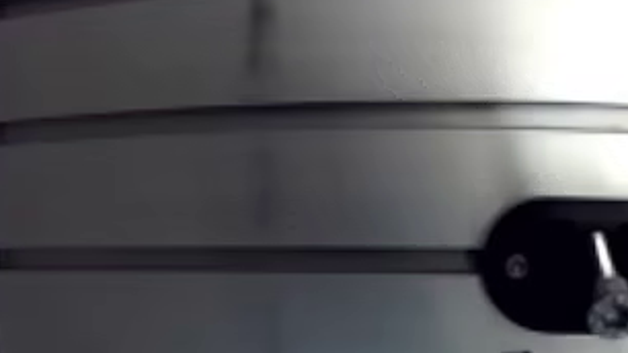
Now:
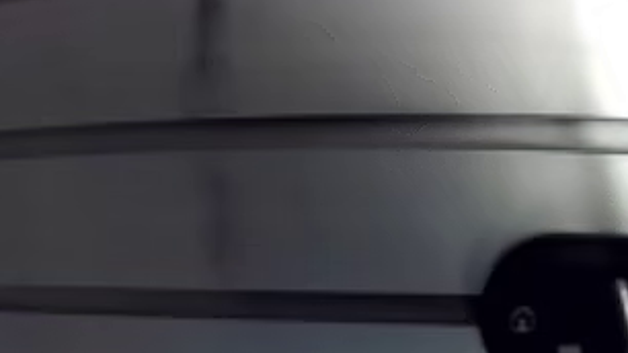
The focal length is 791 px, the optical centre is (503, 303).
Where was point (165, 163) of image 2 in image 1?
[221, 141]
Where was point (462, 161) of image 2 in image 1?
[469, 138]
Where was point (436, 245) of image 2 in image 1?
[447, 207]
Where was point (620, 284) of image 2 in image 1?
[597, 236]
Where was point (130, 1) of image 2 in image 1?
[193, 7]
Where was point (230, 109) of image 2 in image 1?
[278, 97]
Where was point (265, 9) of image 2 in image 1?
[308, 15]
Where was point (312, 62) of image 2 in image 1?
[347, 58]
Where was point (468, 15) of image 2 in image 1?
[474, 20]
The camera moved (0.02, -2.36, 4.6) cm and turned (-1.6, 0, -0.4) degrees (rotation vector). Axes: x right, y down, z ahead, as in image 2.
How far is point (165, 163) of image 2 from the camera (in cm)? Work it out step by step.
Same point in image 1: (221, 141)
Lens distortion: too large to triangulate
Depth ≈ 21.0 cm
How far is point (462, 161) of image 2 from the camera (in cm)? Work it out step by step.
Same point in image 1: (469, 138)
Lens distortion: small
Corrected for the turn = (469, 138) rotated by (1.6, 0, 0.4) degrees = (470, 115)
Parallax in y = 115 - 161 = -46 px
Pixels from centre = 115 - 303 = -188 px
Depth = (focal length * move down - pixels from centre * move ahead) / parallax = (791 * (-2.36) - (-188) * 4.6) / (-46) = (-1866.76 - (-864.8)) / (-46) = -1001.96 / (-46) = 21.8 cm
